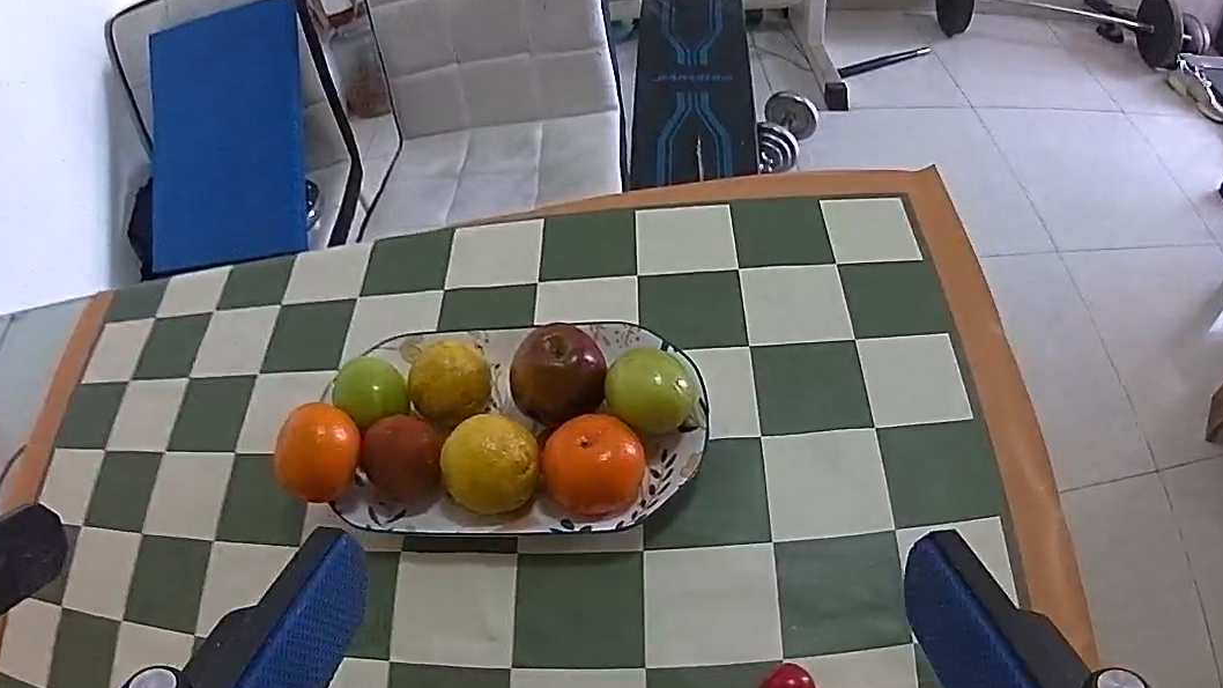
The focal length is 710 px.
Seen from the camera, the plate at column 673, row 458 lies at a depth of 44.2 centimeters.
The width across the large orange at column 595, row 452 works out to 6.1 centimeters.
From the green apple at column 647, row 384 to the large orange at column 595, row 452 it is 5.4 centimeters.
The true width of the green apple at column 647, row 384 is 5.4 centimeters.
